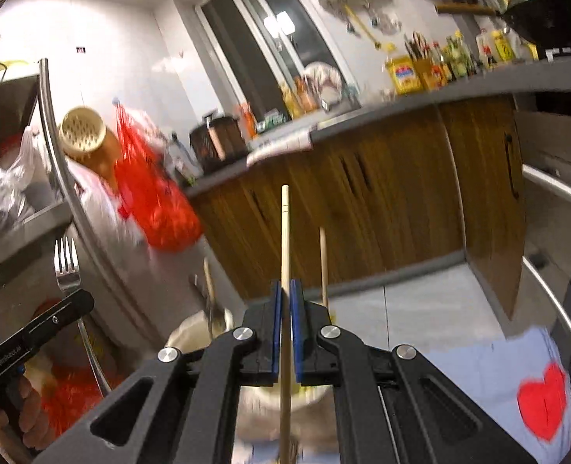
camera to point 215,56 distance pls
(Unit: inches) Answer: 54.8 inches.
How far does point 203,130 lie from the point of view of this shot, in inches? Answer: 41.7 inches.
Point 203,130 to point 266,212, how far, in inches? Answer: 20.6 inches.
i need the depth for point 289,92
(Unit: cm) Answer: 133.1 centimetres.
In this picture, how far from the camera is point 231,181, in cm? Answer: 102.7 centimetres.
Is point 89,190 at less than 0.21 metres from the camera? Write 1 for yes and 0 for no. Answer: 0
